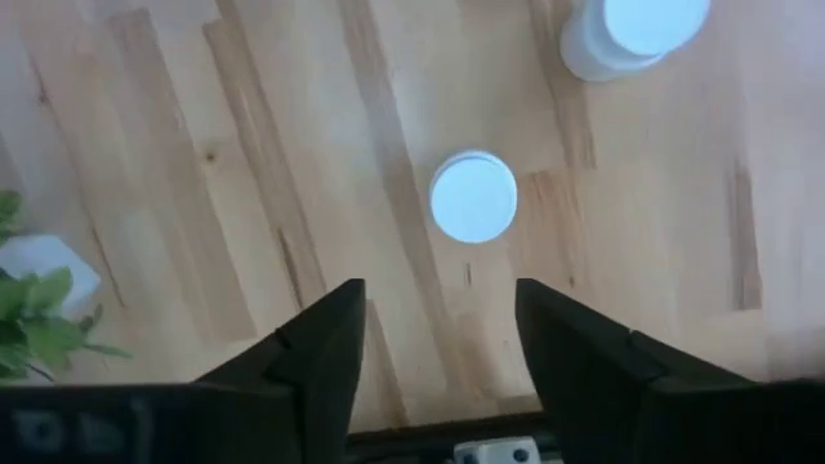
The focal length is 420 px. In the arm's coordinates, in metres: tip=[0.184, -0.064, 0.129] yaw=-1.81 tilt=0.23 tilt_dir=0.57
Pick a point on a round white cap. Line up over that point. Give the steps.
Round white cap: pixel (473, 191)
Where the gripper would land: (462, 241)
Offset right in the image ≈ 0.004 m
Offset up in the image ≈ 0.022 m
Image right, in the arm's axes = (cos(yaw), sin(yaw)) = (cos(-1.81), sin(-1.81)) = (-0.237, -0.972)
Image up, in the arm's axes = (-sin(yaw), cos(yaw)) = (0.972, -0.237)
Move = offset right × image right + offset up × image up = 0.004 × (-0.237, -0.972) + 0.022 × (0.972, -0.237) = (0.020, -0.009) m
Goal = tip + move = (0.184, -0.064) + (0.020, -0.009) = (0.204, -0.073) m
Length of the move = √(0.020² + (-0.009)²) = 0.022 m
Already lined up (within 0.02 m)? 0.022 ≥ 0.02, so no
